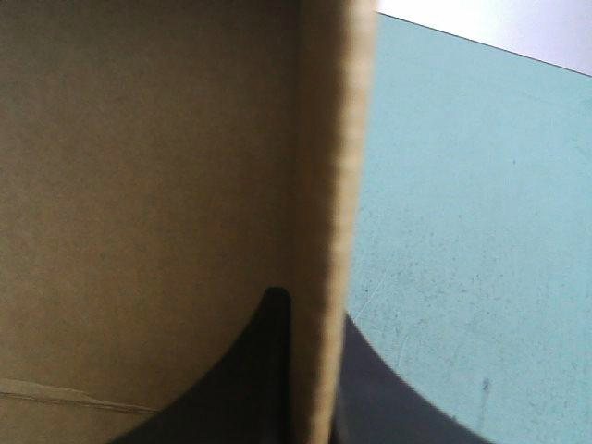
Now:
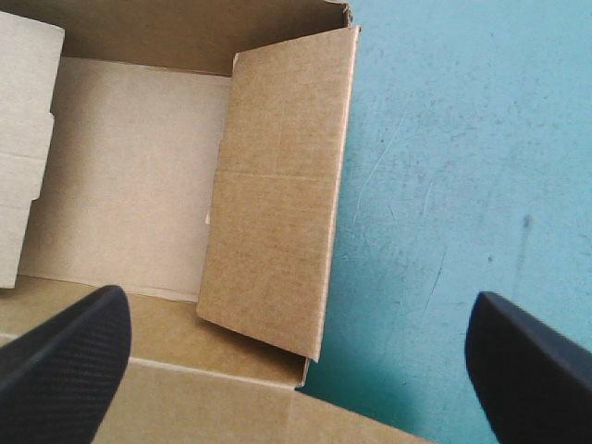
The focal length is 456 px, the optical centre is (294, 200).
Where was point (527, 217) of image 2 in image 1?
[486, 381]
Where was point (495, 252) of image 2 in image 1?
[459, 411]
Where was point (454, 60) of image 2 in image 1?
[429, 231]
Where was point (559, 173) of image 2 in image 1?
[512, 343]
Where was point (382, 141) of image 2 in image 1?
[366, 291]
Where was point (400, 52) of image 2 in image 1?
[386, 216]
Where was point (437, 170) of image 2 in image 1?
[412, 325]
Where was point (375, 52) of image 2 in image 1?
[365, 212]
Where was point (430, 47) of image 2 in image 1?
[410, 217]
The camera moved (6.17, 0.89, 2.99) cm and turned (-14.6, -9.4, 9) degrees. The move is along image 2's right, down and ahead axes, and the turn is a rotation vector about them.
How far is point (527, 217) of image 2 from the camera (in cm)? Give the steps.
Match in image 1: (486, 381)
Lens distortion: small
With the camera's turn undone = (486, 381) rotated by (14.6, 9.4, -9) degrees = (585, 228)
Shift in x = 585 - 527 = 58 px
Pixels from centre = 585 - 294 = 291 px
Depth = (focal length * move right - pixels from centre * move ahead) / shift = (456 * 6.17 - 291 * 2.99) / 58 = (2813.52 - 870.09) / 58 = 1943.43 / 58 = 33.5 cm
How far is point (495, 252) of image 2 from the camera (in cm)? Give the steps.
Match in image 1: (459, 411)
Lens distortion: small
With the camera's turn undone = (459, 411) rotated by (14.6, 9.4, -9) degrees = (556, 260)
Shift in x = 556 - 495 = 61 px
Pixels from centre = 556 - 294 = 262 px
Depth = (focal length * move right - pixels from centre * move ahead) / shift = (456 * 6.17 - 262 * 2.99) / 61 = (2813.52 - 783.38) / 61 = 2030.14 / 61 = 33.3 cm
